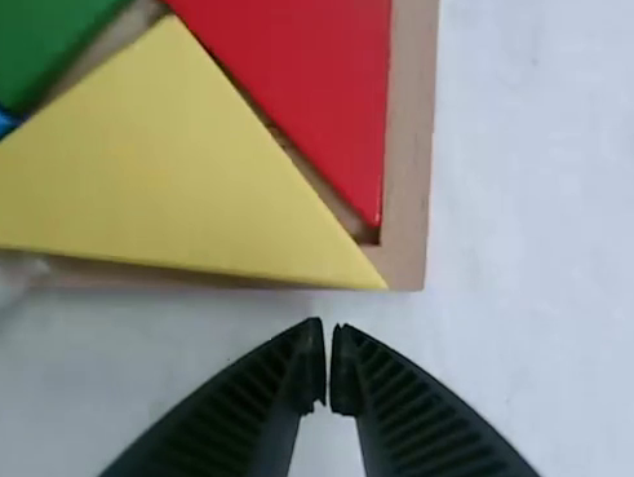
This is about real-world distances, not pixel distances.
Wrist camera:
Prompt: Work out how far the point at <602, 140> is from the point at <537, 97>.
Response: 0.019 meters

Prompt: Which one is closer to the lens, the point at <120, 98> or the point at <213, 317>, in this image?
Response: the point at <120, 98>

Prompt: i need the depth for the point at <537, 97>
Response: 0.133 meters

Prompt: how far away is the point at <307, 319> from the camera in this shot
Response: 0.130 meters

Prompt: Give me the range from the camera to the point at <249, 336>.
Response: 0.144 meters

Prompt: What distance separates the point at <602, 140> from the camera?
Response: 0.134 meters

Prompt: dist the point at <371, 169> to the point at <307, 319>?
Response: 0.036 meters

